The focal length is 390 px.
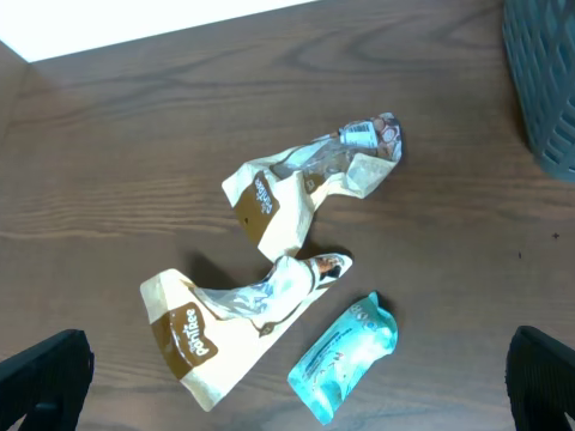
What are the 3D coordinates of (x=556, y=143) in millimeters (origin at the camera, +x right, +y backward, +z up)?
(237, -348, 64)

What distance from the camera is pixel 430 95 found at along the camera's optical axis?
47.0cm

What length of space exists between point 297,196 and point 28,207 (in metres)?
0.454

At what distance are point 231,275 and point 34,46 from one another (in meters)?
0.587

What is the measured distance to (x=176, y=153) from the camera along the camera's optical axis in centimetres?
54.6

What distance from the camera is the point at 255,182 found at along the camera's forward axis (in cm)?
45.7

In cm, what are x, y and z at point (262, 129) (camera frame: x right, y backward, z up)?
(-3.3, -51.9, 11.4)

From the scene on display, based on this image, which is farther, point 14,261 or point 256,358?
point 14,261

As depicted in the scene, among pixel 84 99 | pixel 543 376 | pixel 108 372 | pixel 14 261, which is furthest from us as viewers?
pixel 84 99

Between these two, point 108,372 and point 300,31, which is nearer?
point 108,372

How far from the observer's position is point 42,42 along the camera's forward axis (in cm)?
67.2

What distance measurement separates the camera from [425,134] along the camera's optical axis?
45.5 centimetres

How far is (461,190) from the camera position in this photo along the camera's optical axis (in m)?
0.423

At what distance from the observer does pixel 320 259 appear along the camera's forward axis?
407 mm

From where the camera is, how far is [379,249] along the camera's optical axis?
42.6 cm

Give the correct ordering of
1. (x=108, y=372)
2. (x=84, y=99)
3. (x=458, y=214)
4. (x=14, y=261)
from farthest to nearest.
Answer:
1. (x=84, y=99)
2. (x=14, y=261)
3. (x=108, y=372)
4. (x=458, y=214)

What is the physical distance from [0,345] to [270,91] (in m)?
0.513

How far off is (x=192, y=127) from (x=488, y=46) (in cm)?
39.4

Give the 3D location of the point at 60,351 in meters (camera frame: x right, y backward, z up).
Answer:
(-0.051, -0.085, -0.030)

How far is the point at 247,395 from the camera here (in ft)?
1.355

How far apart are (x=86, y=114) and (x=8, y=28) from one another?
217 mm

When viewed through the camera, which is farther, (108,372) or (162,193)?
(162,193)

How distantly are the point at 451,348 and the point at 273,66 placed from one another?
0.420m
